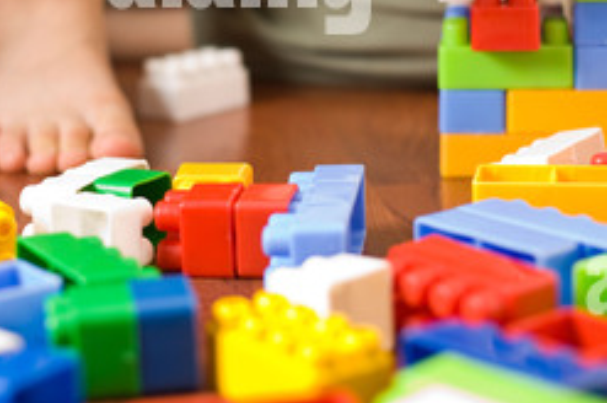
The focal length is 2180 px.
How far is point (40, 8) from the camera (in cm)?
111.9
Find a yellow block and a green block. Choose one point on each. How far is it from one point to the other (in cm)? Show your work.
Yellow block: pixel (293, 352), depth ≈ 67.8 cm
Green block: pixel (82, 259), depth ≈ 77.2 cm
Offset across the image ≈ 7.5 cm
Depth offset = 77.2 − 67.8 = 9.4 cm
Straight-line distance = √(offset across the image² + depth offset²) = √(7.5² + 9.4²) = 12.0 cm
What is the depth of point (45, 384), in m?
0.654
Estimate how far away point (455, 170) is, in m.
0.992
